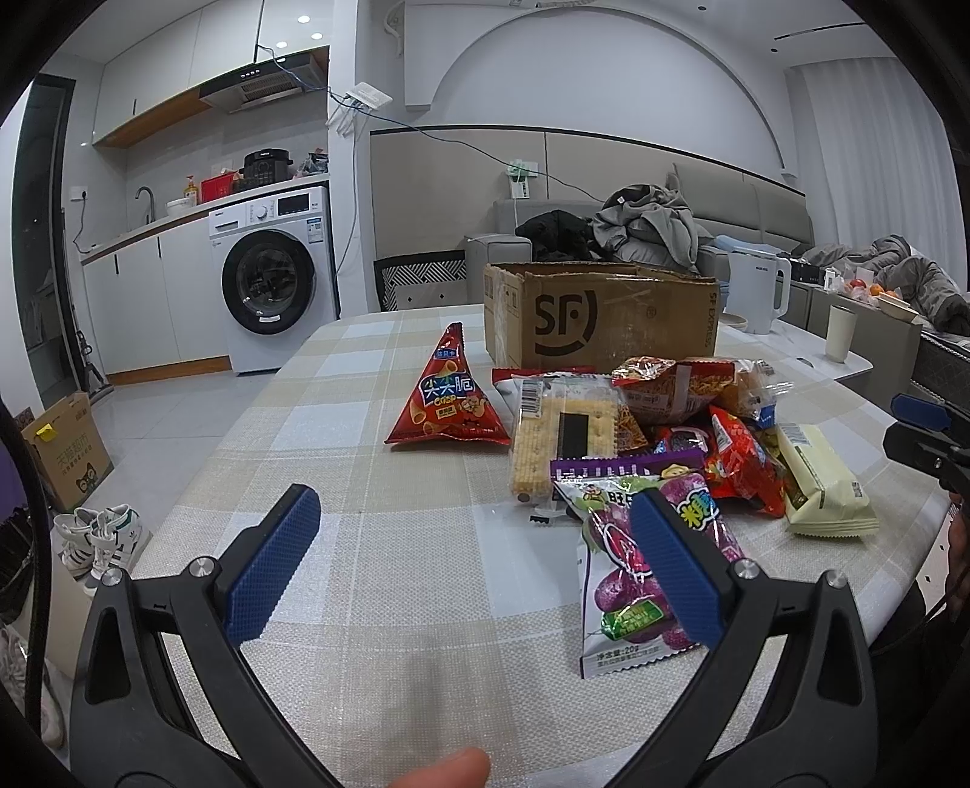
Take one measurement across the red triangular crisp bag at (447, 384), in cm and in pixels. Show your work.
True size: about 9.5 cm
Opposite edges: (447, 326), (447, 439)
Apparent size = 439 - 326 = 113 px
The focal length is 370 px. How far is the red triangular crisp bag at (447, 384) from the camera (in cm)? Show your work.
Distance = focal length * true size / apparent size = 370 * 9.5 / 113 = 31.1 cm
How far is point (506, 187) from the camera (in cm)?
220.5
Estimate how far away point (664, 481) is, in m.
0.191
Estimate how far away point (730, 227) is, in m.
2.410
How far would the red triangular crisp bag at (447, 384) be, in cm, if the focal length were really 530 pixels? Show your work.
Distance = focal length * true size / apparent size = 530 * 9.5 / 113 = 44.6 cm
